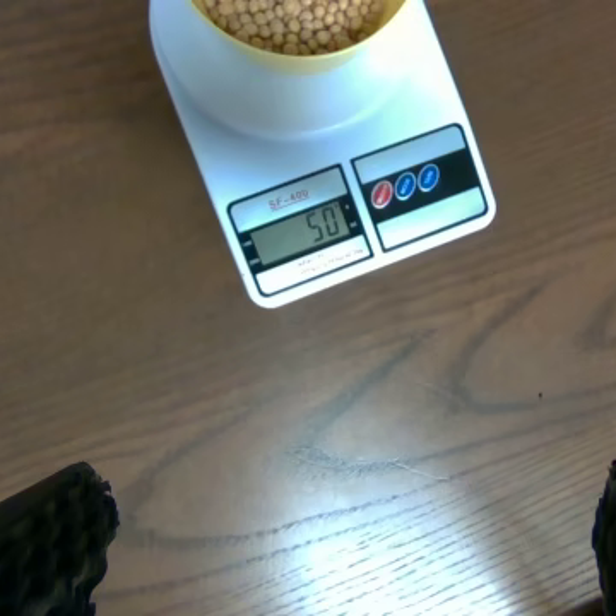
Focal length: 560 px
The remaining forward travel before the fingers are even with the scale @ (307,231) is 0.226 meters.
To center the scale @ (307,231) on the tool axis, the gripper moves 0.029 meters to the left and 0.026 meters down.
